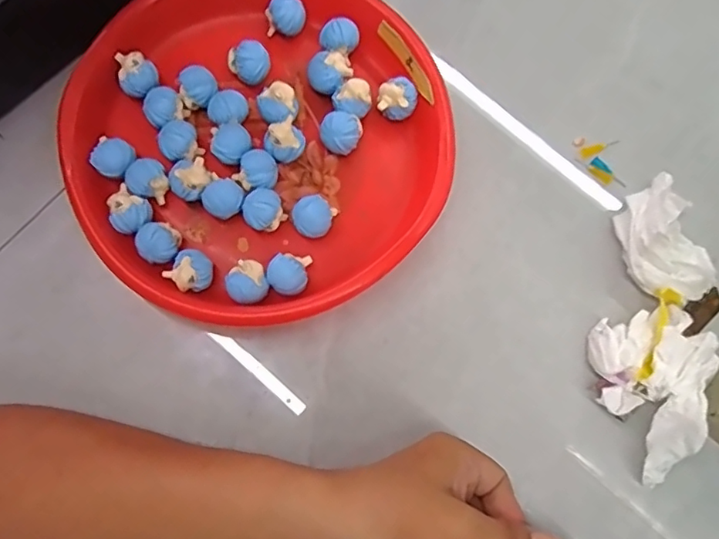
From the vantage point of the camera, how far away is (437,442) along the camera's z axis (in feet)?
1.036

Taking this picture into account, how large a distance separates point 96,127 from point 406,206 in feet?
0.725

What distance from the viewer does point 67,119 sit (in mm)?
367

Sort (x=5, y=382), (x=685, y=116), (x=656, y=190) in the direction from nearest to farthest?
(x=5, y=382)
(x=656, y=190)
(x=685, y=116)

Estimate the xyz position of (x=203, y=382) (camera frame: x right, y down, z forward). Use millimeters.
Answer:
(-105, 76, 363)

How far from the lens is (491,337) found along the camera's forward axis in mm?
383

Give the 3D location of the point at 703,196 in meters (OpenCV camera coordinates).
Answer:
(0.248, -0.051, 0.424)

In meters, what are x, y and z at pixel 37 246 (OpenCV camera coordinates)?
(-0.221, -0.015, 0.374)

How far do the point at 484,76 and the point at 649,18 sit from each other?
0.143m

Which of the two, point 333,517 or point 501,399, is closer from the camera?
point 333,517

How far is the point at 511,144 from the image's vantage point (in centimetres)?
41.6

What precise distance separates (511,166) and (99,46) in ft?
0.976

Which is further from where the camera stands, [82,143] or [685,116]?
[685,116]

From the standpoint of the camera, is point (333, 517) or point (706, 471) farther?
point (706, 471)

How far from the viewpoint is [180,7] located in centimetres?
40.5

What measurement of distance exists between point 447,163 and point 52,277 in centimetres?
27.6

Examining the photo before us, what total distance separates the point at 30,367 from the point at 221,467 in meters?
0.166

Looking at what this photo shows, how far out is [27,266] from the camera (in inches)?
14.53

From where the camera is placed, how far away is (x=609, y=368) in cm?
36.6

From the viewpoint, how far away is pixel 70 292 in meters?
0.367

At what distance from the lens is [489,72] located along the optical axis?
1.402 ft

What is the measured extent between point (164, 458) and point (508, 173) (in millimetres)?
297

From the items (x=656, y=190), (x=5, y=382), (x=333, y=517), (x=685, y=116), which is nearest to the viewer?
(x=333, y=517)
